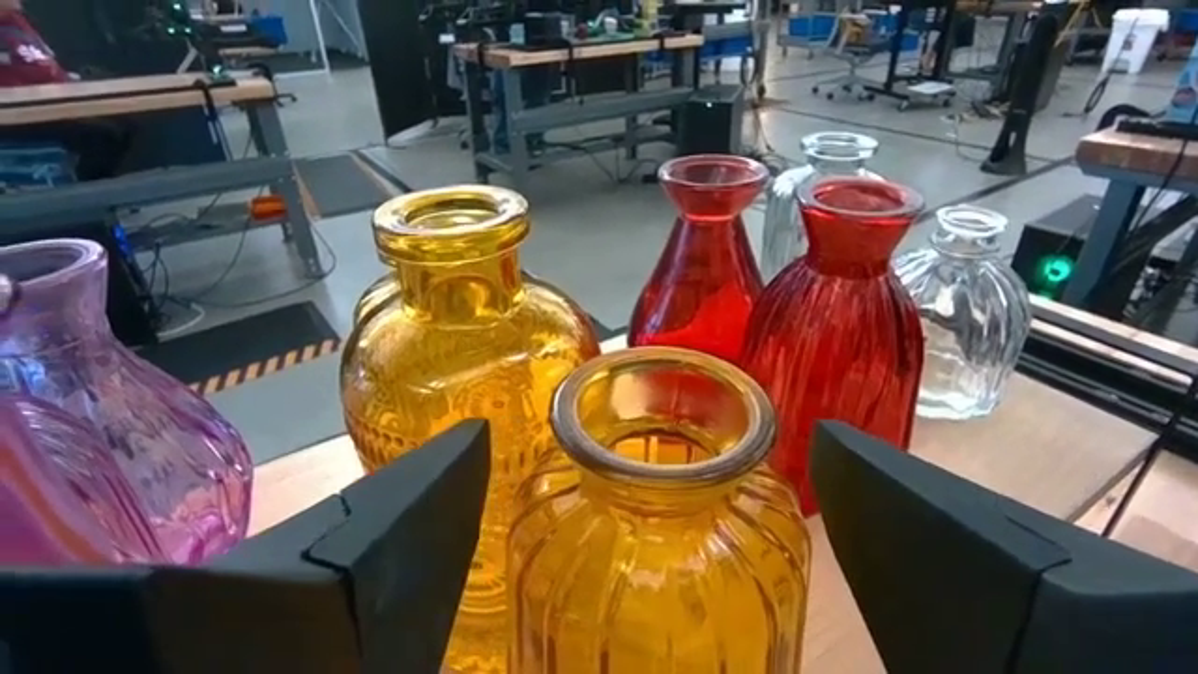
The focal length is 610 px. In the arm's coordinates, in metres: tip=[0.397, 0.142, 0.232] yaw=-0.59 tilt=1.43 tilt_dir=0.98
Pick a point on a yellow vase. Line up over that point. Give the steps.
Yellow vase: pixel (657, 515)
Spot straight below the gripper: (658, 447)
Gap right in the picture ≈ -0.001 m
Gap up in the picture ≈ -0.020 m
Picture right, in the arm's axes = (cos(yaw), sin(yaw)) = (cos(-0.59), sin(-0.59)) = (0.831, -0.556)
Picture up, in the arm's axes = (-sin(yaw), cos(yaw)) = (0.556, 0.831)
Move = gap right * picture right + gap up * picture up = -0.001 * (0.831, -0.556) + (-0.020) * (0.556, 0.831) = (-0.012, -0.016) m
New position = tip + move = (0.397, 0.142) + (-0.012, -0.016) = (0.385, 0.126) m
Length of the move = sqrt((-0.012)^2 + (-0.016)^2) = 0.02000 m
Already lined up (within 0.02 m)? 0.02000 >= 0.02, so no
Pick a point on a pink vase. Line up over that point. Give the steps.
Pink vase: pixel (103, 440)
Spot straight below the gripper: (658, 447)
Gap right in the picture ≈ -0.141 m
Gap up in the picture ≈ 0.038 m
Picture right, in the arm's axes = (cos(yaw), sin(yaw)) = (cos(-0.59), sin(-0.59)) = (0.831, -0.556)
Picture up, in the arm's axes = (-sin(yaw), cos(yaw)) = (0.556, 0.831)
Move = gap right * picture right + gap up * picture up = -0.141 * (0.831, -0.556) + 0.038 * (0.556, 0.831) = (-0.096, 0.110) m
New position = tip + move = (0.397, 0.142) + (-0.096, 0.110) = (0.301, 0.252) m
Length of the move = sqrt((-0.096)^2 + 0.110^2) = 0.146 m
Already lined up (within 0.02 m)? 0.146 >= 0.02, so no
